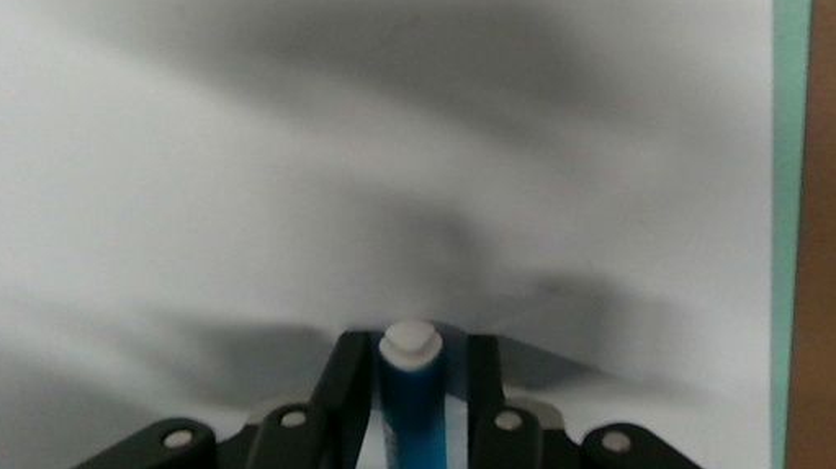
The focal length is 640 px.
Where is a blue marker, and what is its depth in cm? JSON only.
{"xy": [413, 438], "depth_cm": 15.3}
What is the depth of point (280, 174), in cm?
14.7
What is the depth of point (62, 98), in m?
0.14
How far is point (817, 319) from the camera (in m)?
0.16
